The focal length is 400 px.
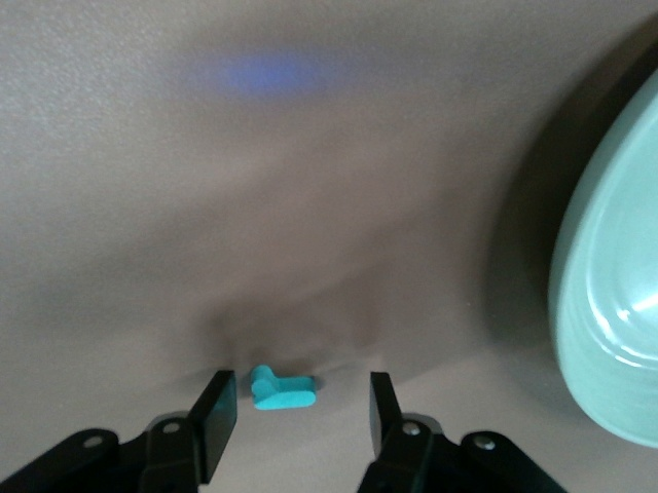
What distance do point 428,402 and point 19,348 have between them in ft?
0.54

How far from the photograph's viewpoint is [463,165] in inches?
5.31

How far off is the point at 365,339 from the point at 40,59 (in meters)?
0.14

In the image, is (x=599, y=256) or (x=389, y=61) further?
(x=599, y=256)

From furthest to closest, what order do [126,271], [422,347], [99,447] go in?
[422,347] → [126,271] → [99,447]

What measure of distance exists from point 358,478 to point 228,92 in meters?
0.18

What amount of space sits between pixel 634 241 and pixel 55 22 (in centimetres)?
20.3

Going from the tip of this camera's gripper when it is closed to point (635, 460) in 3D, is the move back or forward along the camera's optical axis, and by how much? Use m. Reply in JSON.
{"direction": "forward", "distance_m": 0.052}

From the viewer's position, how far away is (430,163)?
13.3cm

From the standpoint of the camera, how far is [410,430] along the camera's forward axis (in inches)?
4.42

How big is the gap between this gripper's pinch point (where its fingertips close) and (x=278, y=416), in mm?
19

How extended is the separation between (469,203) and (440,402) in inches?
3.69

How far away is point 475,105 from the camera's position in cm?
12.7

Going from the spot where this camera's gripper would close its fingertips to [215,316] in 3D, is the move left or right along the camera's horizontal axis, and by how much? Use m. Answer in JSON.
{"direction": "left", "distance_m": 0.032}

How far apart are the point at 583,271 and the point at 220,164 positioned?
0.14 meters

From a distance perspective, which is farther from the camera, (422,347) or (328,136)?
(422,347)

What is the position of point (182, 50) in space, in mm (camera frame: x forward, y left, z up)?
(111, 42, 55)

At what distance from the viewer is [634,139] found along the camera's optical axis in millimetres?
109

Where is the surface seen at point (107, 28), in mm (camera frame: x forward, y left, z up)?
(106, 60, 59)

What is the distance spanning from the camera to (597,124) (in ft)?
0.44

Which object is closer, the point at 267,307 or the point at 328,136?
the point at 328,136

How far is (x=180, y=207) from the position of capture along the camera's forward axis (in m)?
0.13

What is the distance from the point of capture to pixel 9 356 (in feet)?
0.47

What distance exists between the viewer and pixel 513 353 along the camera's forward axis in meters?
0.17

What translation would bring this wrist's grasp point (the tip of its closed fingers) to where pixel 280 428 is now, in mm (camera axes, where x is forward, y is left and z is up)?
(10, 12, -20)

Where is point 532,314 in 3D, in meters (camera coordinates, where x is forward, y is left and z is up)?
(0.165, -0.084, -0.028)

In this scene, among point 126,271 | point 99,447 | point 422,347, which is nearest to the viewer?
point 99,447
